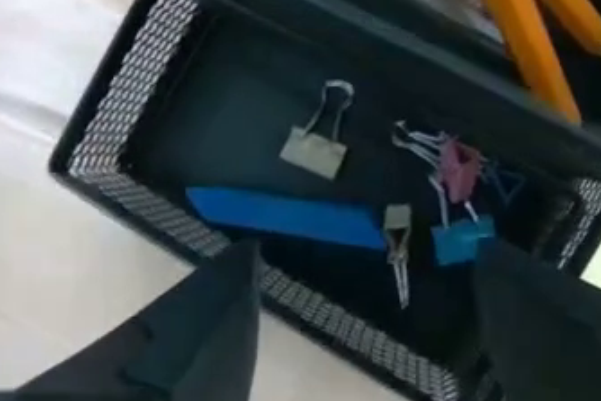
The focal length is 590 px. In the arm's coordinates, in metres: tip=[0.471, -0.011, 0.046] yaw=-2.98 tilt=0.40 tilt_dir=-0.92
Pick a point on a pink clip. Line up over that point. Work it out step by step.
Pink clip: pixel (459, 166)
Going straight down, the gripper lands at: (398, 237)
Offset right in the image ~ 0.015 m
Offset up in the image ~ 0.018 m
Image right, in the arm's axes = (cos(yaw), sin(yaw)) = (cos(-2.98), sin(-2.98)) = (-0.987, -0.161)
Image up, in the arm's axes = (-sin(yaw), cos(yaw)) = (0.161, -0.987)
Move = offset right * image right + offset up * image up = 0.015 * (-0.987, -0.161) + 0.018 * (0.161, -0.987) = (-0.012, -0.020) m
Goal = tip + move = (0.471, -0.011) + (-0.012, -0.020) = (0.459, -0.031) m
Distance to move = sqrt((-0.012)**2 + (-0.020)**2) = 0.023 m
Lined up already (within 0.02 m)? 0.023 >= 0.02, so no
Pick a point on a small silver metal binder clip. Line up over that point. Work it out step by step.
Small silver metal binder clip: pixel (315, 153)
Going straight down, the gripper lands at: (398, 237)
Offset right in the image ~ -0.022 m
Offset up in the image ~ 0.021 m
Image right, in the arm's axes = (cos(yaw), sin(yaw)) = (cos(-2.98), sin(-2.98)) = (-0.987, -0.161)
Image up, in the arm's axes = (-sin(yaw), cos(yaw)) = (0.161, -0.987)
Move = offset right * image right + offset up * image up = -0.022 * (-0.987, -0.161) + 0.021 * (0.161, -0.987) = (0.025, -0.017) m
Goal = tip + move = (0.471, -0.011) + (0.025, -0.017) = (0.496, -0.028) m
Distance to move = sqrt(0.025**2 + (-0.017)**2) = 0.030 m
Lined up already (within 0.02 m)? 0.030 >= 0.02, so no
